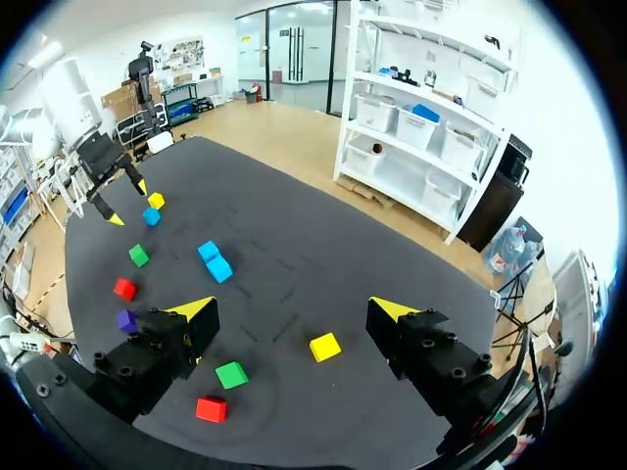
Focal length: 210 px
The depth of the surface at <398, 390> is 20.6 cm.
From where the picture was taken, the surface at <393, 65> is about 117.2 cm away.
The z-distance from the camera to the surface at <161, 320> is 6.5 cm.
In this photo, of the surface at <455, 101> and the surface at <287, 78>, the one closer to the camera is the surface at <455, 101>.
